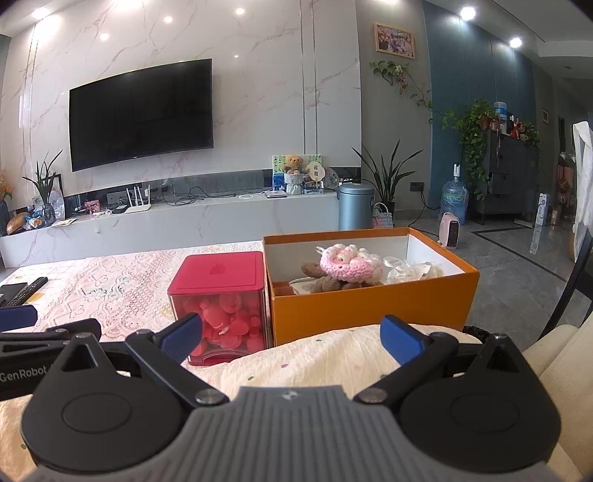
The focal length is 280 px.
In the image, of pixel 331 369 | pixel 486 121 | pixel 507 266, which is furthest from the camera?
pixel 486 121

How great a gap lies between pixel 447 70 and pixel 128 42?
2.81m

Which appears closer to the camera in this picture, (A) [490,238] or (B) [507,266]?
(B) [507,266]

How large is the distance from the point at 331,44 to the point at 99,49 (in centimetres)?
189.2

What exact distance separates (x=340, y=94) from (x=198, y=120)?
3.607ft

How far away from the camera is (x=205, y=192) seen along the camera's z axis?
6.612 ft

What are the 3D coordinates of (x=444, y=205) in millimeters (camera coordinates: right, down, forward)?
(1411, -421, 2328)

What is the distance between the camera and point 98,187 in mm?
1776

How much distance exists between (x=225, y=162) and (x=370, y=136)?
119.0 cm

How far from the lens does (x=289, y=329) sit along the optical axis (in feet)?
1.00

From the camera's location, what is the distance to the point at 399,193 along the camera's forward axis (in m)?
2.36

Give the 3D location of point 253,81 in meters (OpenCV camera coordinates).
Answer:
(-0.301, -1.241, 1.762)

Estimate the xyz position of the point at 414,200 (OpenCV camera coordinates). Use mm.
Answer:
(1120, -463, 2407)

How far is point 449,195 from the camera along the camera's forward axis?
7.402ft

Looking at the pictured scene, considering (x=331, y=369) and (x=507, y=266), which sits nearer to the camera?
(x=331, y=369)

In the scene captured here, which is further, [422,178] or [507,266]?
[422,178]

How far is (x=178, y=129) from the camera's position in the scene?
1704 millimetres

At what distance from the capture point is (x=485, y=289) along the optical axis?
1.24 meters

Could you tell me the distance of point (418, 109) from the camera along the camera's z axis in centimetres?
207.7

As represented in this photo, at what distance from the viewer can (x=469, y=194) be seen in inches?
92.33

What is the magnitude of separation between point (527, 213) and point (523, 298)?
2208 millimetres

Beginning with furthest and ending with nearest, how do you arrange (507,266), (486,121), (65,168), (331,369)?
(486,121) → (65,168) → (507,266) → (331,369)

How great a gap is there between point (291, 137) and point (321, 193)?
1.607 ft
